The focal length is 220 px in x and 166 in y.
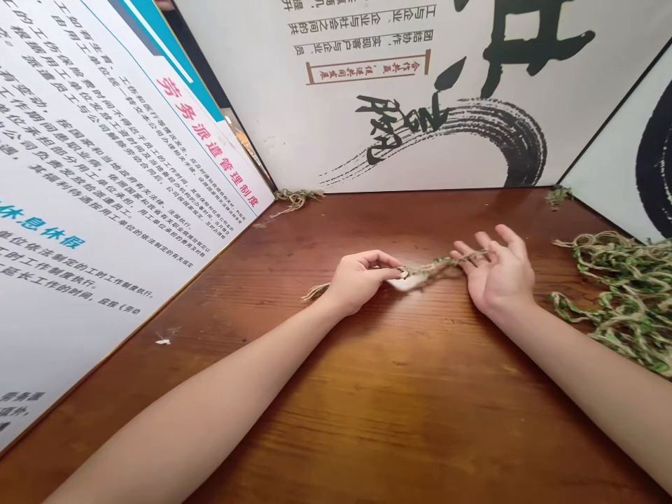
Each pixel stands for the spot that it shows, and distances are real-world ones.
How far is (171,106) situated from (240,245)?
297 mm

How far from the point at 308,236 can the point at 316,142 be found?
0.275 metres

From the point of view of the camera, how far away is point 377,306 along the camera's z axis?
12.65 inches

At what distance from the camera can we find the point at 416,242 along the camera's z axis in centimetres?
40.1

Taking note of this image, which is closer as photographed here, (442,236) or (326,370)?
(326,370)

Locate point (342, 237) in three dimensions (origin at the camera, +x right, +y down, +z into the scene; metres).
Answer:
(0.015, -0.038, 0.449)

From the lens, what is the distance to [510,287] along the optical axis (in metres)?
0.224

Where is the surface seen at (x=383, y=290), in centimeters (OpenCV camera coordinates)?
(7.6, 8.1, 33.8)

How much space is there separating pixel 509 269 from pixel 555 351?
0.112 meters

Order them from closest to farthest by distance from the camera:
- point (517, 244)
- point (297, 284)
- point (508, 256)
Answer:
1. point (508, 256)
2. point (517, 244)
3. point (297, 284)

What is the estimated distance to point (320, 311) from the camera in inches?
10.12

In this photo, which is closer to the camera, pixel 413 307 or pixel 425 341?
pixel 425 341

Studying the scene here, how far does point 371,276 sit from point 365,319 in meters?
0.093

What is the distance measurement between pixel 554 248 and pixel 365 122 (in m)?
0.467

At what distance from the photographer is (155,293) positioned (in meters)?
0.378

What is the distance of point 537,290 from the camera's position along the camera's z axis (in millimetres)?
281

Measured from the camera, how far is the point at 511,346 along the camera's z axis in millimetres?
235

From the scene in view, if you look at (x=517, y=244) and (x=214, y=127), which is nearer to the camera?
(x=517, y=244)

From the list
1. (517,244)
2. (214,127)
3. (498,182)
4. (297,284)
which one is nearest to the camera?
(517,244)

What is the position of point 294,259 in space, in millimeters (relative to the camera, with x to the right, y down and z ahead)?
(-75, 18, 423)

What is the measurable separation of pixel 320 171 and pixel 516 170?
0.458 m

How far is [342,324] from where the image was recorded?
0.998ft

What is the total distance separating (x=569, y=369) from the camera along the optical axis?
7.11 inches
